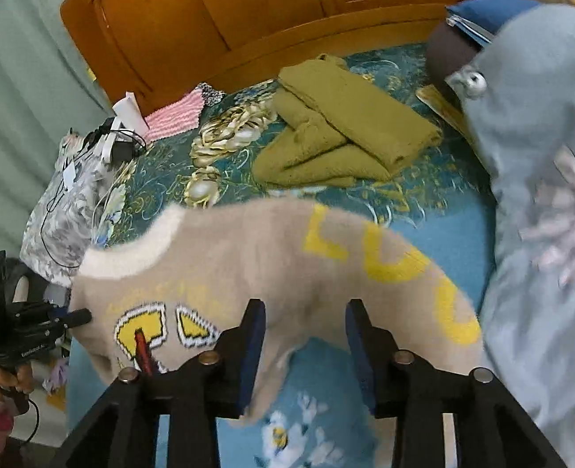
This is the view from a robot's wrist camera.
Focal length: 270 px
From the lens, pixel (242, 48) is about 57.3 cm away.
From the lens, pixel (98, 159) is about 63.7 cm away.
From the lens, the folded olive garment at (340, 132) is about 37.7 cm away.
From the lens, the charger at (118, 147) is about 64.1 cm away.
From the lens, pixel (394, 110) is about 36.4 cm away.
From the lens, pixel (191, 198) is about 47.3 cm away.
